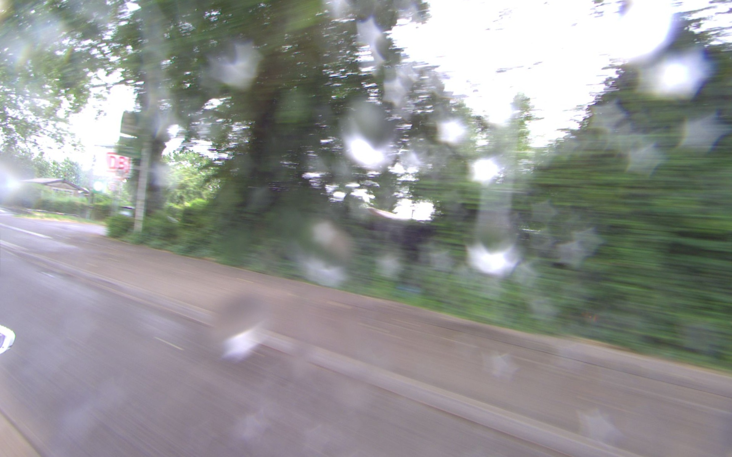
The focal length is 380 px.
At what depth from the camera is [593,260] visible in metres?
6.78

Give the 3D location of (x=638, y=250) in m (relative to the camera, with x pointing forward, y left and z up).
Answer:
(6.26, -4.50, -0.19)

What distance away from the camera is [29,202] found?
113 feet

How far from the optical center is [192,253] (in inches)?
521

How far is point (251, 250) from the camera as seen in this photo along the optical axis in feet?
39.2

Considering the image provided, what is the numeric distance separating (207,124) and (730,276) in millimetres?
10077

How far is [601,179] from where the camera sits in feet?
22.7

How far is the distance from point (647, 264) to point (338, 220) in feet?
24.1

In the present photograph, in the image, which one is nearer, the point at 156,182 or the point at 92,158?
the point at 156,182

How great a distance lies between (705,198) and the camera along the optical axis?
6041 mm

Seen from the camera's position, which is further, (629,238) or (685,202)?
(629,238)

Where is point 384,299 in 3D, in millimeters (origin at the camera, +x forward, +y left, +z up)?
(9027, -405, -1410)

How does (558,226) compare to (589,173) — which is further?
(558,226)

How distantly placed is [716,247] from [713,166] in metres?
1.28

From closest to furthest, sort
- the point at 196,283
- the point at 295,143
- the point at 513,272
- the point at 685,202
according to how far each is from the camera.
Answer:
1. the point at 685,202
2. the point at 513,272
3. the point at 196,283
4. the point at 295,143

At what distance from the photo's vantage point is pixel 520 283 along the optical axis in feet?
24.5

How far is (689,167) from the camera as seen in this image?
6160 mm

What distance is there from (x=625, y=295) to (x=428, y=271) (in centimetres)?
394

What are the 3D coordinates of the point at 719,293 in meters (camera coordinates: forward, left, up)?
(5.99, -5.59, -0.84)

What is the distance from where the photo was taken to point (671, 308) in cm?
628

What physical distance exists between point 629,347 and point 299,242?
8.03 meters

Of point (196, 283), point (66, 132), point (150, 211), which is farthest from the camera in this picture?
point (66, 132)

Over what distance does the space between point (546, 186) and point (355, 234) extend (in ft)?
17.8
